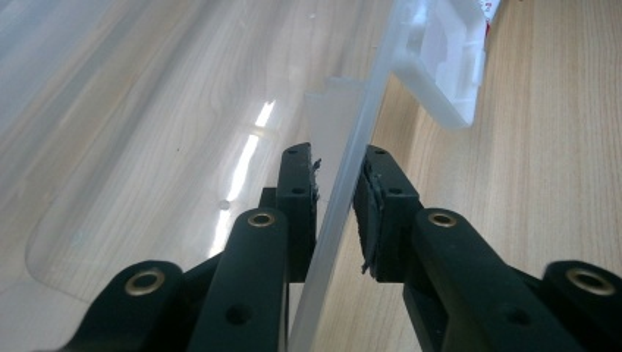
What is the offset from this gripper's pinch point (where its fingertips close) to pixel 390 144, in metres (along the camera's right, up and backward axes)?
(0.039, 0.021, -0.082)

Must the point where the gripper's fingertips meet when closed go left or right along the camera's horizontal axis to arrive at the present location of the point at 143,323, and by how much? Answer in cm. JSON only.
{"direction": "left", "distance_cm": 3.7}

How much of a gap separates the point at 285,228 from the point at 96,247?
0.528ft

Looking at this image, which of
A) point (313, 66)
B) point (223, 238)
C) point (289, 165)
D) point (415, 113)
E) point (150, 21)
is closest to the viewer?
point (289, 165)

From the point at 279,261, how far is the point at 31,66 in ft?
0.98

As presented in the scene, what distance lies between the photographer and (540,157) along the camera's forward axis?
18.2 centimetres

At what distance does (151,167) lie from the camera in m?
0.20

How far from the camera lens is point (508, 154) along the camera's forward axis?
0.605ft

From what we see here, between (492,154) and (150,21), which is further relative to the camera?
(150,21)

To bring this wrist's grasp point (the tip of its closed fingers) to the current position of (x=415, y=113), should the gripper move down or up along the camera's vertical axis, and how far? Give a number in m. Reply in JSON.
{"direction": "up", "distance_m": 0.042}

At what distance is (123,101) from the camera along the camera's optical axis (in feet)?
0.74

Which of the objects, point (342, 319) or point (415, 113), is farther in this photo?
point (415, 113)

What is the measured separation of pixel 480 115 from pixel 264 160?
0.14 m

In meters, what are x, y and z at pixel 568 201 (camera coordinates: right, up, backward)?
(0.139, -0.014, -0.170)

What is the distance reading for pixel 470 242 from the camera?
0.221 feet

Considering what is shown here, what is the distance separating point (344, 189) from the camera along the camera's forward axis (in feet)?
0.31

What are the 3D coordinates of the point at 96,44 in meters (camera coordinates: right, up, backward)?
(-0.172, 0.105, -0.252)

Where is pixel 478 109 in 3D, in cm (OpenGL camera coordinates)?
(10.5, 4.2, -19.9)

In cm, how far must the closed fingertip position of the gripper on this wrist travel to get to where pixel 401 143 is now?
9.6

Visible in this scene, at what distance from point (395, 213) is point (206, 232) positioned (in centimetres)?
12.9

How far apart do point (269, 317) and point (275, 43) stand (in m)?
0.22

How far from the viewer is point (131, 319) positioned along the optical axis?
52 mm

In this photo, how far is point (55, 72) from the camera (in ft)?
0.79

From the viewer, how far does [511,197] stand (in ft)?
0.57

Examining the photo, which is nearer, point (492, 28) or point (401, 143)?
point (401, 143)

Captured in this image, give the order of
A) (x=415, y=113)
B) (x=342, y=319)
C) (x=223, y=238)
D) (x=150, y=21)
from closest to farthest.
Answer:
(x=342, y=319) → (x=223, y=238) → (x=415, y=113) → (x=150, y=21)

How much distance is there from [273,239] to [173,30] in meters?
0.25
